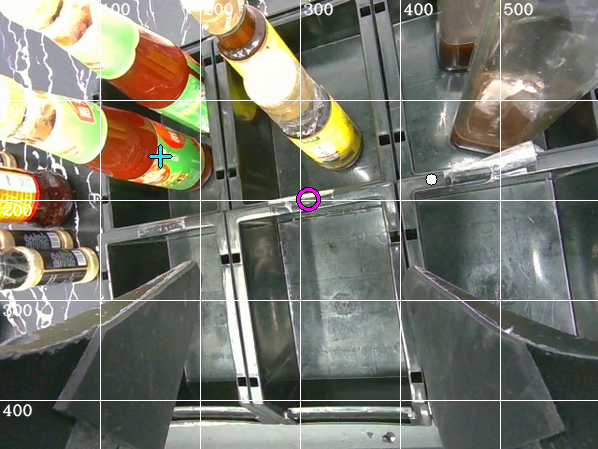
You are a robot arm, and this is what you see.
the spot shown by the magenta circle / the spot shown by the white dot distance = 78 millimetres
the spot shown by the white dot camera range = 222 millimetres
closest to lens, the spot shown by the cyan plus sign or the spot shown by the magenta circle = The spot shown by the magenta circle
